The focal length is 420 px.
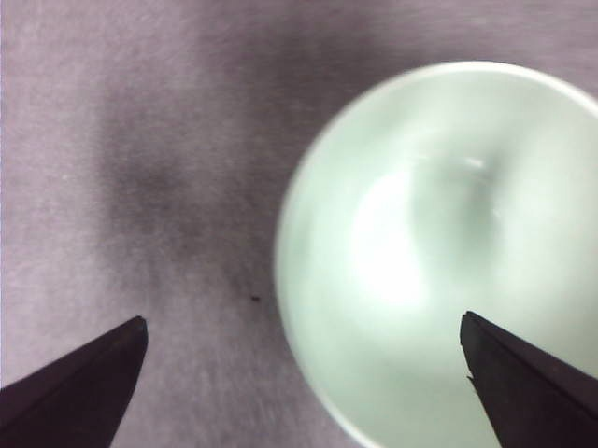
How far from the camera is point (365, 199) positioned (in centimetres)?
19.5

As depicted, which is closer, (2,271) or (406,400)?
(406,400)

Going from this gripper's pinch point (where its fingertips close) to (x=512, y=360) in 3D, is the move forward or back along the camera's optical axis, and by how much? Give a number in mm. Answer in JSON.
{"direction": "back", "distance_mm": 29}

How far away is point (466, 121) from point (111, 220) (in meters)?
0.16

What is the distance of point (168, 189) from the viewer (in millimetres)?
197

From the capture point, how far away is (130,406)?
0.630 ft

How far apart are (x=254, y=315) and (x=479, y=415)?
0.329 ft

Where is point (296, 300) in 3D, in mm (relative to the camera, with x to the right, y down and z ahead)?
(-3, 27, 152)

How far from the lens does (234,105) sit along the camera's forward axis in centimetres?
20.0

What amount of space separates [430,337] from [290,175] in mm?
99

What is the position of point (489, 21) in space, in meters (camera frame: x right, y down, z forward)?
(0.088, -0.098, 0.205)

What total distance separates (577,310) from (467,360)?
85 millimetres

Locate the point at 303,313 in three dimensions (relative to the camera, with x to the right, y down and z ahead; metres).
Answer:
(-0.001, 0.032, 0.154)

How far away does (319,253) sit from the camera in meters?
0.17

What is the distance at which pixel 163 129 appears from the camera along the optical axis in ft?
0.65

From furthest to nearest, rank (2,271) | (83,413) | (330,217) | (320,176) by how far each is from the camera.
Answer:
1. (2,271)
2. (330,217)
3. (320,176)
4. (83,413)

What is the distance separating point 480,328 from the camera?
0.358 ft

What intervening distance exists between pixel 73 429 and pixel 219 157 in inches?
5.20

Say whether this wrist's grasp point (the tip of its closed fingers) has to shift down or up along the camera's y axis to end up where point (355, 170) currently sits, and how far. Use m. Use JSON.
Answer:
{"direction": "up", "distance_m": 0.052}

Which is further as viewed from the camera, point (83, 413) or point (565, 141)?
point (565, 141)

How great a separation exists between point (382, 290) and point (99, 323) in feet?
0.43

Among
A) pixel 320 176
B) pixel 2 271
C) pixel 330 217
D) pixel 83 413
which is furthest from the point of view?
pixel 2 271

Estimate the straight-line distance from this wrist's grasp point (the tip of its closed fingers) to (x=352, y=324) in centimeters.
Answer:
6.0

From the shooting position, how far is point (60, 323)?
0.19 meters

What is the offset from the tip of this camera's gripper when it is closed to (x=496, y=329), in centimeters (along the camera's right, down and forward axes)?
(4.7, -0.3, -1.5)

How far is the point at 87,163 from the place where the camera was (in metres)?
0.20
